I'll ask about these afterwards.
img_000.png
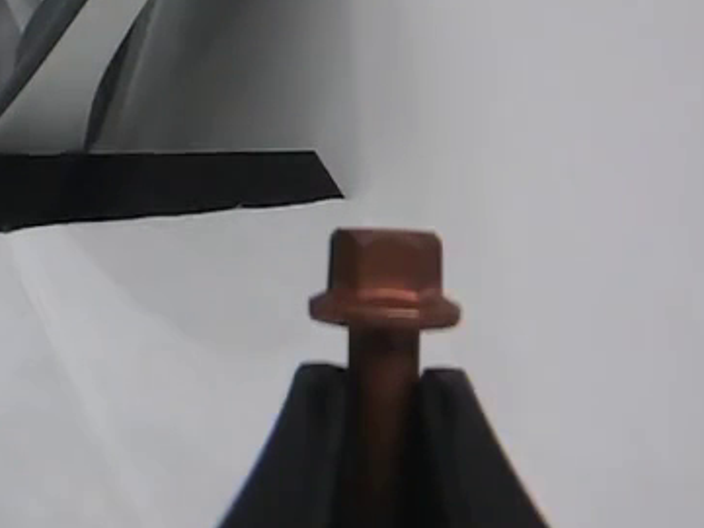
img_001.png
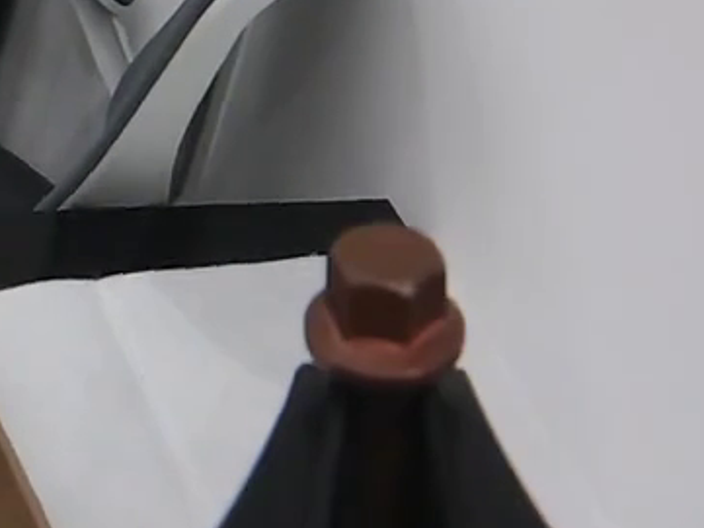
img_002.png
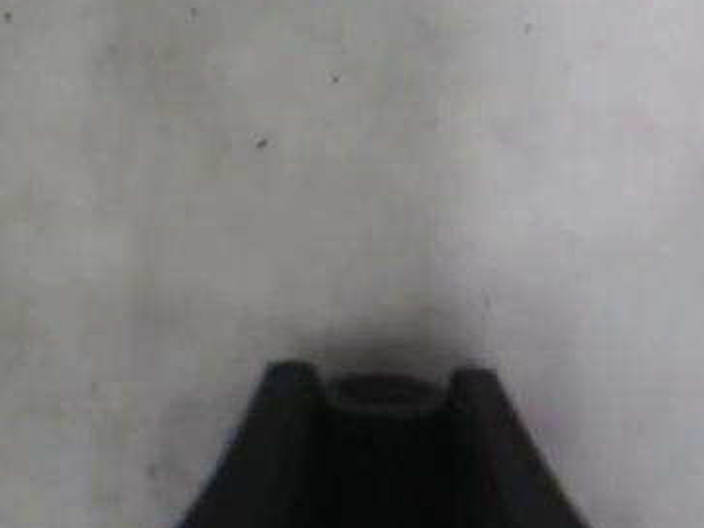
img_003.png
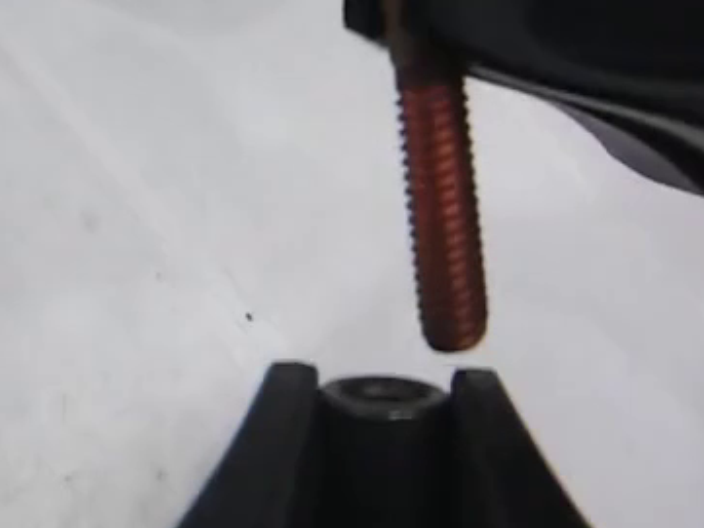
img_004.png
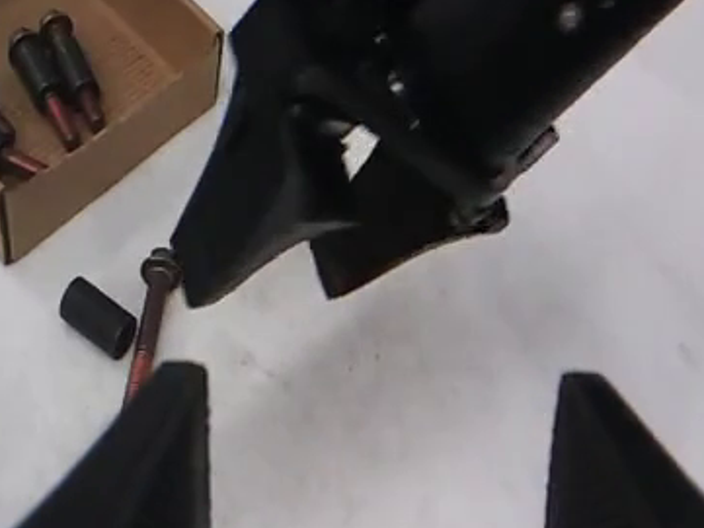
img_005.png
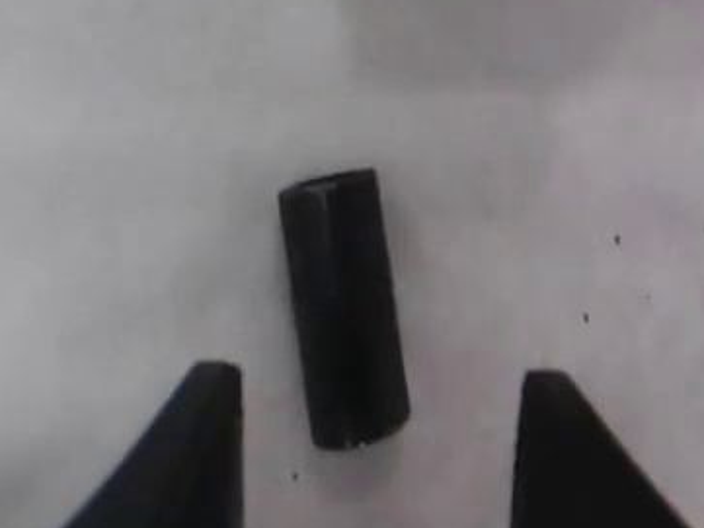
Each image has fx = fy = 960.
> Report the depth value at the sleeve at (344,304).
146 millimeters.
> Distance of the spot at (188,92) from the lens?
149 millimeters.
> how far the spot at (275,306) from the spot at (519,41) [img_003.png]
318 millimeters.
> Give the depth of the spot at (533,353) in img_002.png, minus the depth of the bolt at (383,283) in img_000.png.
28 millimeters.
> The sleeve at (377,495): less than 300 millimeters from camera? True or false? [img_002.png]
True.
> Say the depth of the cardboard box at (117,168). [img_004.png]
433 millimeters.
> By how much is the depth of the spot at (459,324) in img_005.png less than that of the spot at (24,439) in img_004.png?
208 millimeters.
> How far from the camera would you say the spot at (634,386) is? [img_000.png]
533 millimeters.
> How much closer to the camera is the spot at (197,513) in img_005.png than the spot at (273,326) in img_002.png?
40 millimeters.
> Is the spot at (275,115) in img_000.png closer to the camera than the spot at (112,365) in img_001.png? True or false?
False.
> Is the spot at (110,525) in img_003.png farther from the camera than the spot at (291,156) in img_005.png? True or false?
True.
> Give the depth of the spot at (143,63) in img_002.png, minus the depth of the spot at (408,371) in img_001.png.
25 millimeters.
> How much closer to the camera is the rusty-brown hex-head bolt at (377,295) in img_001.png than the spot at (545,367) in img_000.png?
460 millimeters.
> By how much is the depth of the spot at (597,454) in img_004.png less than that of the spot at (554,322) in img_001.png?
481 millimeters.
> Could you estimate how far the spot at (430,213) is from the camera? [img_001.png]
648 millimeters.
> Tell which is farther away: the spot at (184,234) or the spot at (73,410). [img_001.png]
The spot at (184,234).
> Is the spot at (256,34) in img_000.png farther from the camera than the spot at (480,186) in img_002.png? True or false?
True.
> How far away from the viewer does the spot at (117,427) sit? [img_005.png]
153 millimeters.
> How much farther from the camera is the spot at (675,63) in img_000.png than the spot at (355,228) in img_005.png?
351 millimeters.
